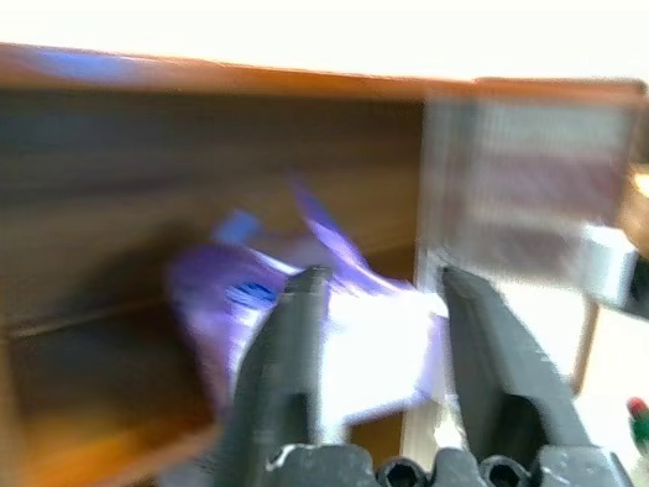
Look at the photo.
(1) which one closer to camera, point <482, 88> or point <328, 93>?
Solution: Point <328, 93> is nearer.
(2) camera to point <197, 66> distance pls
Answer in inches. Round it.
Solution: About 7 inches from the camera.
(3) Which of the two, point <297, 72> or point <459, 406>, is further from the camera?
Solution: Point <297, 72> is more distant.
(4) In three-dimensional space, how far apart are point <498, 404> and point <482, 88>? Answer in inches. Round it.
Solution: Around 8 inches.
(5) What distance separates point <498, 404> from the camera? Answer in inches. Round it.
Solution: 3 inches or so.
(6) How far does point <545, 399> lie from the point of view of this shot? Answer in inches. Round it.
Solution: 3 inches, roughly.
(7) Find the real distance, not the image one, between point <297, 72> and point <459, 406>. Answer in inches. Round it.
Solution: I'd say 6 inches.
